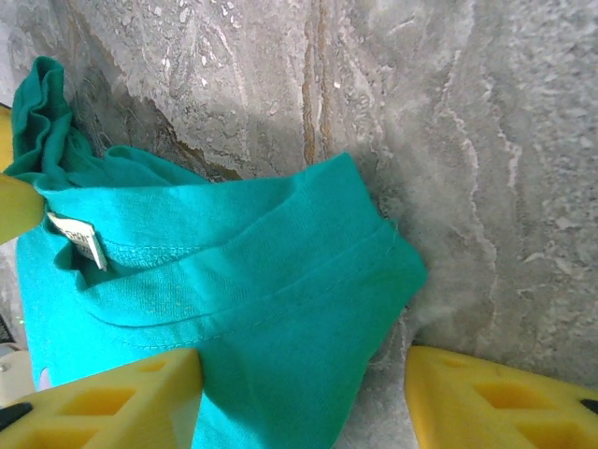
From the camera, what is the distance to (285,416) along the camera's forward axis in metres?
0.092

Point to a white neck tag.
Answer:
[89,244]

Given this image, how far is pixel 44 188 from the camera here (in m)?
0.134

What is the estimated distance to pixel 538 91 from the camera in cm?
6.8

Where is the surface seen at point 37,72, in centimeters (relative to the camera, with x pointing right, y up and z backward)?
(-12.4, 7.2, -17.1)

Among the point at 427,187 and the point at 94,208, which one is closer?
the point at 427,187

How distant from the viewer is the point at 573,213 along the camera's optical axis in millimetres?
68

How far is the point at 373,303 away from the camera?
8.6 centimetres

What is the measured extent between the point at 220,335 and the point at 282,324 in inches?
0.69

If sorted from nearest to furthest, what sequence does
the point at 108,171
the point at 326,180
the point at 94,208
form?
the point at 326,180 < the point at 94,208 < the point at 108,171

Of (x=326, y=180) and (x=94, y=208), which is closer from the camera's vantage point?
(x=326, y=180)

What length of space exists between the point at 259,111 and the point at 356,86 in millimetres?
34

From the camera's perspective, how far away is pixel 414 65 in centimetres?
8.0

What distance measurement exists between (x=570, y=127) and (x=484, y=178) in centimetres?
1.7

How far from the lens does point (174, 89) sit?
0.134m

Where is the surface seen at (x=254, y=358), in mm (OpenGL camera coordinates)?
(-12, -34, -92)

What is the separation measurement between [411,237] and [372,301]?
18mm

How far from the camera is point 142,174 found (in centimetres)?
12.9
